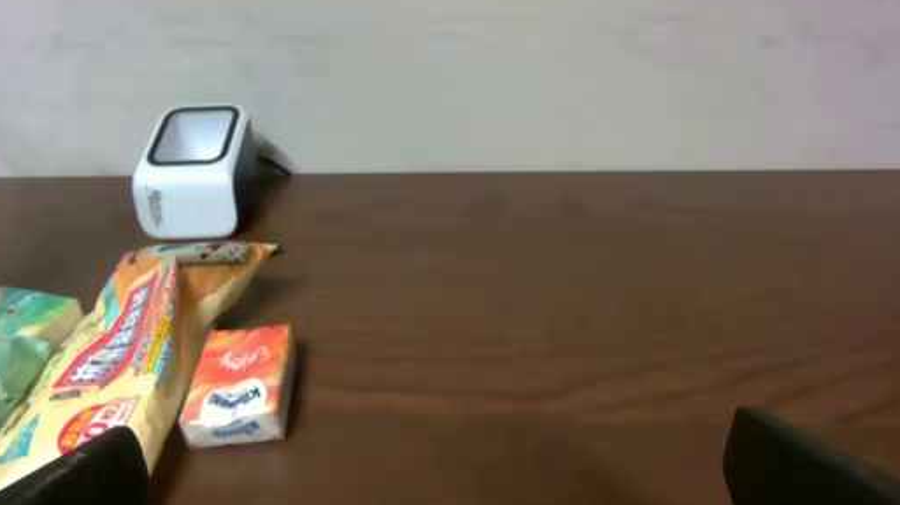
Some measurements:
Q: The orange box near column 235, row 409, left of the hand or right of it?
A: left
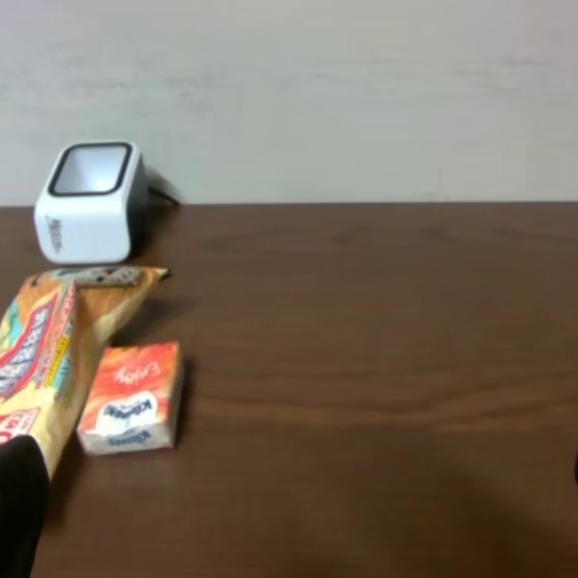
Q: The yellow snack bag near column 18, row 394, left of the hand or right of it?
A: left
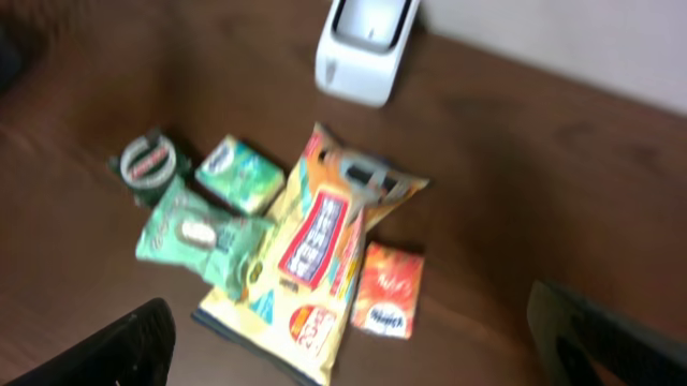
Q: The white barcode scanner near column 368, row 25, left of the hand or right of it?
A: right
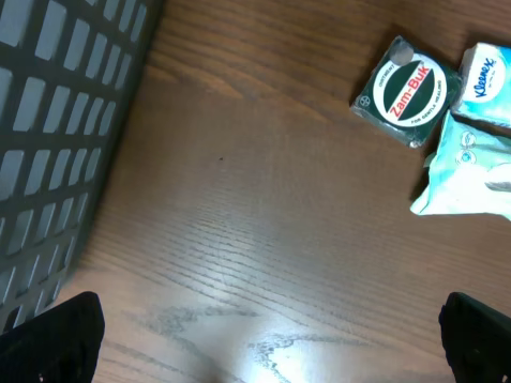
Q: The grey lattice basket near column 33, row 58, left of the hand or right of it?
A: left
